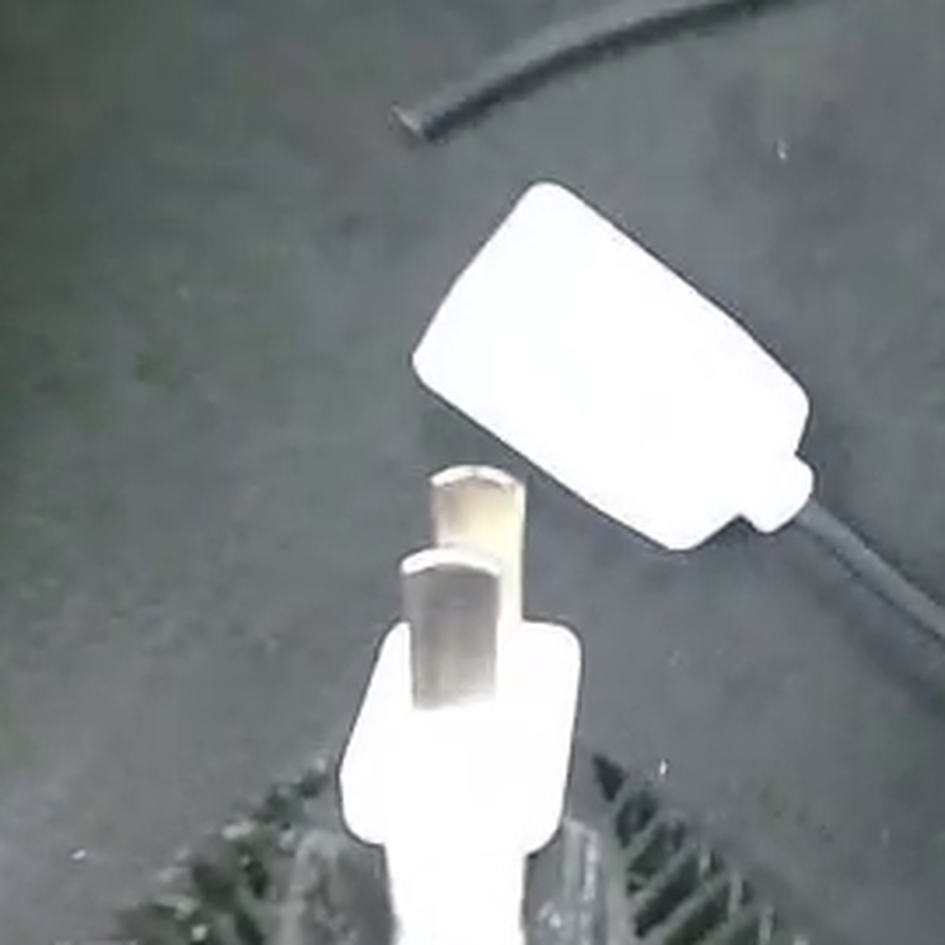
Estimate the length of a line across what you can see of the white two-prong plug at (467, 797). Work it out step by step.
Real span: about 1.6 cm
Edge pixels: (340, 773), (561, 815)
Span in pixels = sqrt((561 - 340)^2 + (815 - 773)^2) = 225 px
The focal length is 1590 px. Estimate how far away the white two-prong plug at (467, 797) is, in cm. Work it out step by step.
Distance from the camera = focal length * real span / span in pixels = 1590 * 1.6 / 225 = 11.3 cm
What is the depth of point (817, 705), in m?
0.252
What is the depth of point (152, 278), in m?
0.233
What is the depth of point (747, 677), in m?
0.251
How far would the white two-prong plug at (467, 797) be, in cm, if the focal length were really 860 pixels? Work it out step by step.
Distance from the camera = focal length * real span / span in pixels = 860 * 1.6 / 225 = 6.1 cm
